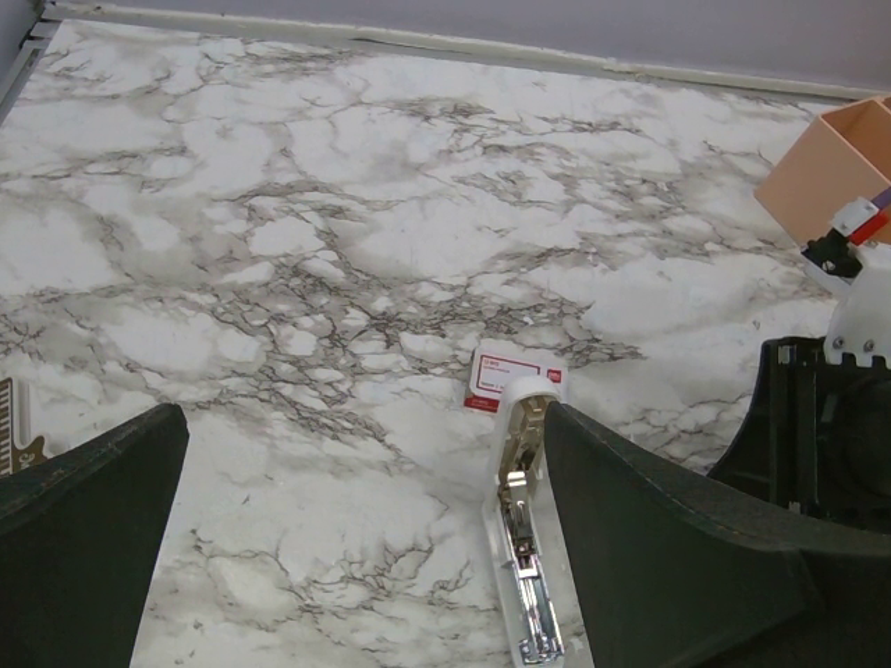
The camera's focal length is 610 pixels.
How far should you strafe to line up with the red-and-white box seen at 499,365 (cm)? About 8.3 centimeters to the right, I think.
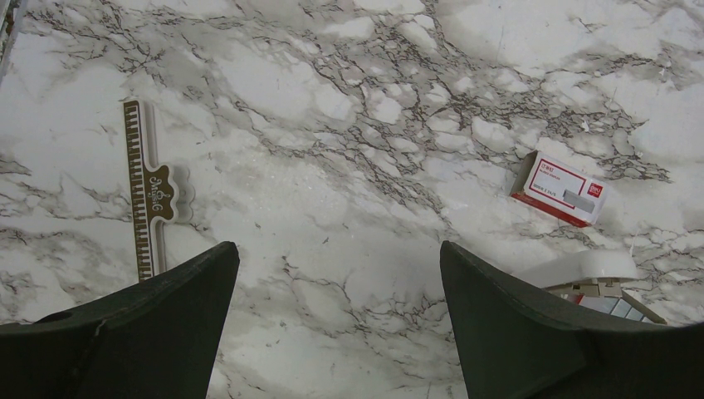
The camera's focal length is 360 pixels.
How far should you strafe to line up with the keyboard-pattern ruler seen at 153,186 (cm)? About 14.3 centimeters to the left, I think.
